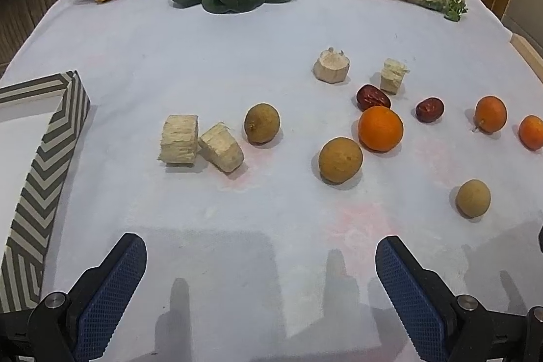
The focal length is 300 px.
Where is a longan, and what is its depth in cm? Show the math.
Position in the image: (340, 161)
Edge pixels: (321, 179), (356, 143)
Size in the image = √((356 - 321)² + (179 - 143)²) = 50 px
Real size ≈ 3.0 cm
Distance from the camera = focal length × real size / size in the image = 300 × 3.0 / 50 = 18.0 cm
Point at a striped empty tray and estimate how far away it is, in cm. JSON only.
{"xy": [35, 183], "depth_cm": 14.1}
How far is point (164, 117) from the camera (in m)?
0.22
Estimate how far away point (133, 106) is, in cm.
22.6
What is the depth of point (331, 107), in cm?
22.9
